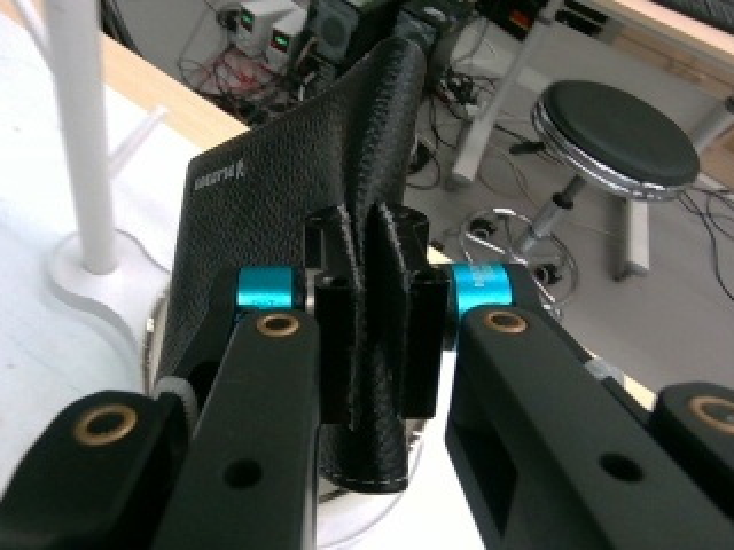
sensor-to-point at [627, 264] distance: 152 centimetres
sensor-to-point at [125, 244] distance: 31 centimetres
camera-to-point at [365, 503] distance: 26 centimetres
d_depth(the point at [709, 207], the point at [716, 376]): 60 centimetres
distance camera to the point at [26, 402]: 24 centimetres
